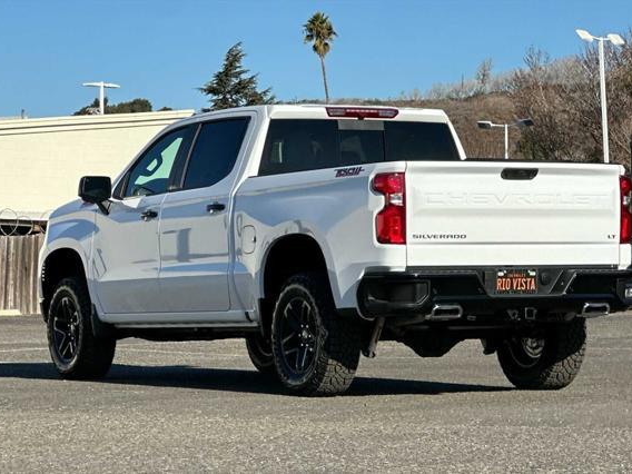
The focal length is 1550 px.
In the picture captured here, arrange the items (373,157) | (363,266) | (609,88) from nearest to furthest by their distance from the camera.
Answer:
1. (363,266)
2. (373,157)
3. (609,88)

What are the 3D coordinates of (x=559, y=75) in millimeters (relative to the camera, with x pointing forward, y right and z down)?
(64184, 10056, -6696)

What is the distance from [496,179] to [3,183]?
28376mm

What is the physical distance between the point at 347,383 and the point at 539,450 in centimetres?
300

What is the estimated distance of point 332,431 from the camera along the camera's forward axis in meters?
8.70

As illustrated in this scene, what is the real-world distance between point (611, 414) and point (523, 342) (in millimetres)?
2538

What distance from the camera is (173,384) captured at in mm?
12790

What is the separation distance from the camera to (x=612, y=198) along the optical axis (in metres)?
11.0

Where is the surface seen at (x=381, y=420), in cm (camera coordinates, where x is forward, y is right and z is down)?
(928, 39, 110)

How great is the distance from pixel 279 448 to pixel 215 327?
13.8ft

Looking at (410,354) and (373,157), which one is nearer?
(373,157)

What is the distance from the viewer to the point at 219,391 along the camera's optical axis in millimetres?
11879

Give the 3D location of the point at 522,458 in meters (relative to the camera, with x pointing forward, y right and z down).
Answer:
(7.51, 1.00, 1.07)

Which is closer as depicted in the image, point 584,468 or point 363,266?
point 584,468

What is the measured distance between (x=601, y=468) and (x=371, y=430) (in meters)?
1.87

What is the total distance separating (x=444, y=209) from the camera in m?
10.3

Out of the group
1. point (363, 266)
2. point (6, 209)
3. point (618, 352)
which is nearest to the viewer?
point (363, 266)

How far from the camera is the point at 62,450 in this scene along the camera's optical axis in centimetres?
804

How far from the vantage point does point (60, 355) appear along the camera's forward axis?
13.6 meters

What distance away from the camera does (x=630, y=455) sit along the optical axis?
7.64 metres

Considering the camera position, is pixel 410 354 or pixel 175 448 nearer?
pixel 175 448

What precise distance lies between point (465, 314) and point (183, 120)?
3.58 meters

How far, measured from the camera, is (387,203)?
33.1 ft
